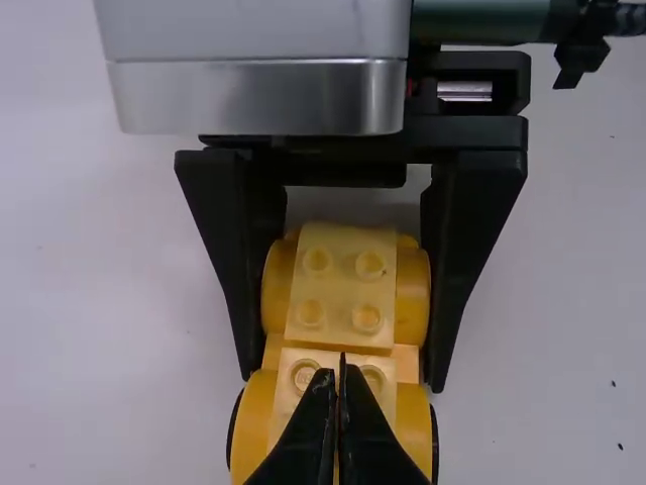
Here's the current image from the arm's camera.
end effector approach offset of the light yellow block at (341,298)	0.03 meters
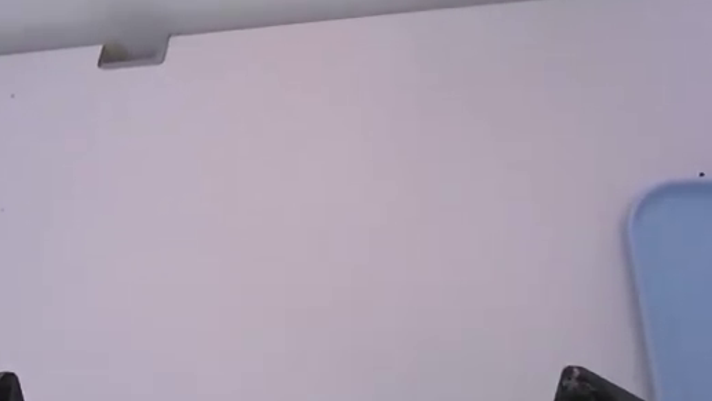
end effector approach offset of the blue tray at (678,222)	0.21 meters
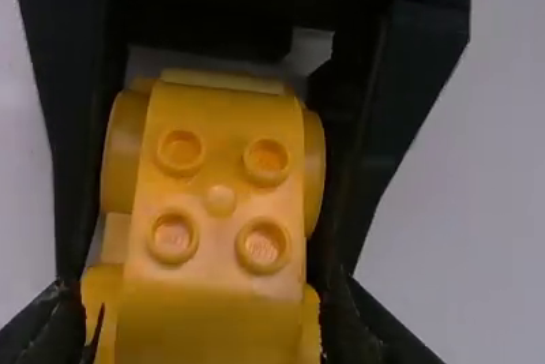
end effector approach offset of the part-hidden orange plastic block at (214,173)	0.02 meters
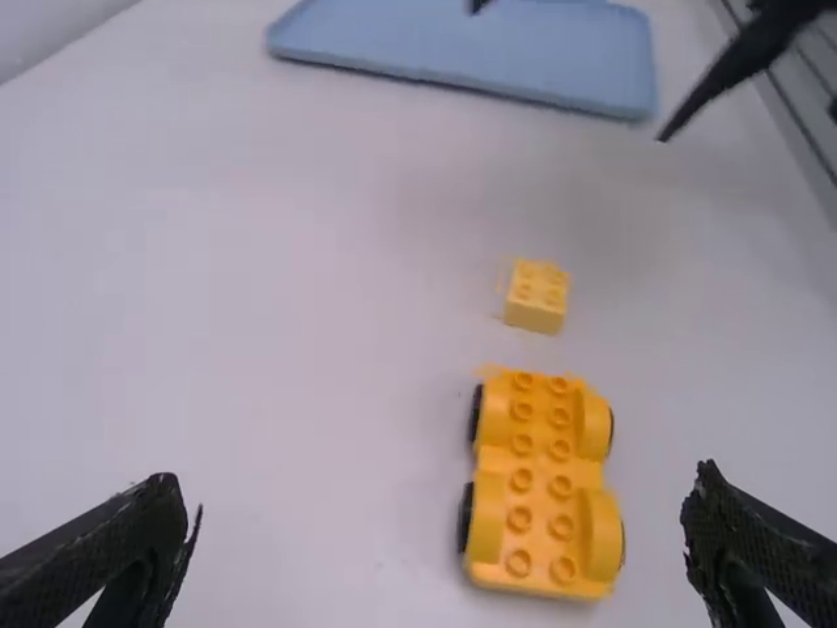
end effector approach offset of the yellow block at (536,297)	0.18 meters
